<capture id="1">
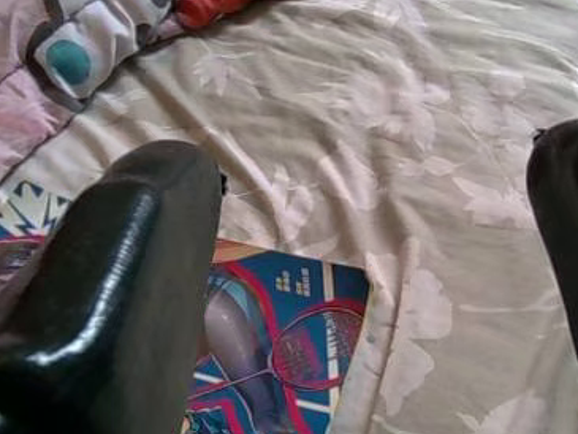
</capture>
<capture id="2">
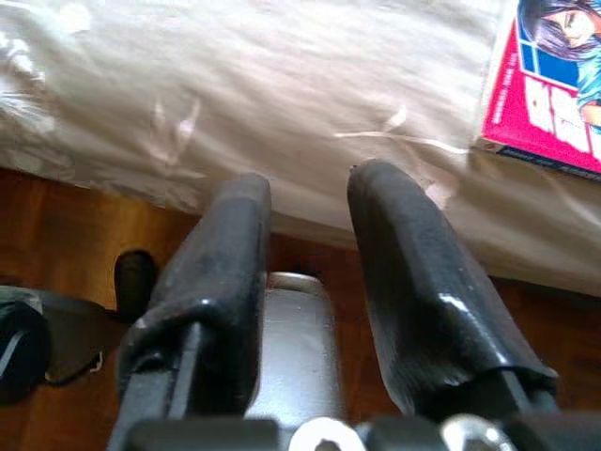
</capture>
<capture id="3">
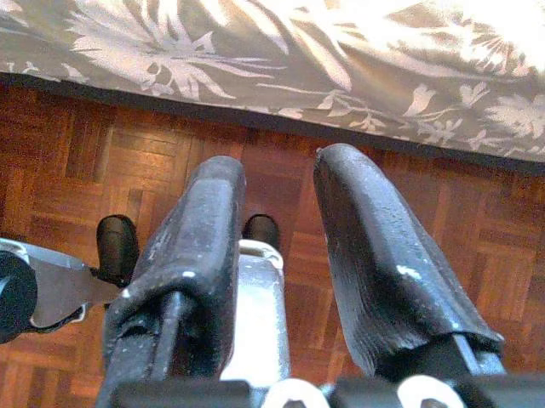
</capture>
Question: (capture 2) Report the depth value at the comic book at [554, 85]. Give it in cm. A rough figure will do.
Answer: 28 centimeters

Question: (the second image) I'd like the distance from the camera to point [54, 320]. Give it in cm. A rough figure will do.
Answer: 40 centimeters

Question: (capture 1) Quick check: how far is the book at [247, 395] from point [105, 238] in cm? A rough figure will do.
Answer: 25 centimeters

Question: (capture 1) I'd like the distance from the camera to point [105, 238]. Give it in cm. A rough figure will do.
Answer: 7 centimeters

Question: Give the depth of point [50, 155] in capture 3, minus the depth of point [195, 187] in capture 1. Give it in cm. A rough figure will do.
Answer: 59 centimeters

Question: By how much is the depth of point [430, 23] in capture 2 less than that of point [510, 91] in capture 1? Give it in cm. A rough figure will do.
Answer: 19 centimeters

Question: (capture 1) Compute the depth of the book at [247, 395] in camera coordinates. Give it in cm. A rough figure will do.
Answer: 30 centimeters

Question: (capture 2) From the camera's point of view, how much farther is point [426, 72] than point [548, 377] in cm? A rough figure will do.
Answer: 20 centimeters

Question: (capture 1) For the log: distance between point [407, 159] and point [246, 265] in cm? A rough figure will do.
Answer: 14 centimeters

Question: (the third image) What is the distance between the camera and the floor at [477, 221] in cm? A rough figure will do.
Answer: 71 centimeters

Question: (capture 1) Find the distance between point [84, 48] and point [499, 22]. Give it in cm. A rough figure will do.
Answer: 32 centimeters

